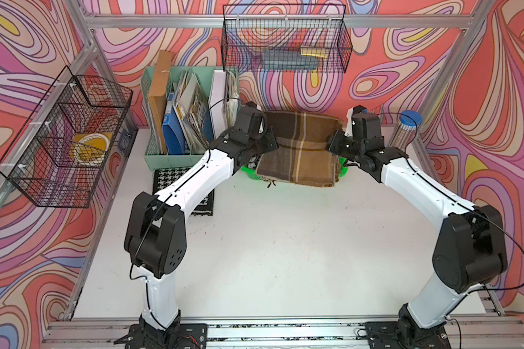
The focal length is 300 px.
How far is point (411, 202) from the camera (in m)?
0.576
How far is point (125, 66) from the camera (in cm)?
103.9
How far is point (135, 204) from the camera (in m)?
0.503
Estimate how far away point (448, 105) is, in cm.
106.4
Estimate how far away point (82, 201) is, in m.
0.684
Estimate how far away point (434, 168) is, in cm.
114.9
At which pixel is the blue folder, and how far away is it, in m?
(175, 141), 0.980 m
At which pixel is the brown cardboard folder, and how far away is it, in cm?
(158, 98), 84.7 cm
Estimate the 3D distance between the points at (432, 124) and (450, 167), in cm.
19.8
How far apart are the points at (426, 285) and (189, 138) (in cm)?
80.7
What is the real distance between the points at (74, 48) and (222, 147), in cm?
60.7
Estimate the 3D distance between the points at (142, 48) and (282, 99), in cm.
52.8
